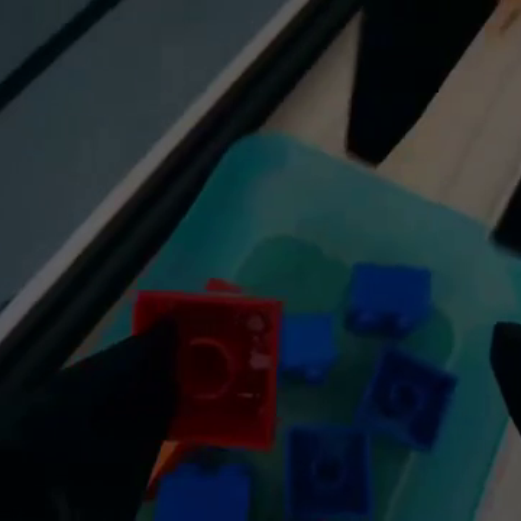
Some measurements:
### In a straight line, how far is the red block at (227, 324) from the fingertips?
2.9 cm.

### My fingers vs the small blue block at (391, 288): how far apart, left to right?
Right 2.5 cm.

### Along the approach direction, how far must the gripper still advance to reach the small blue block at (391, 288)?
7.8 cm.

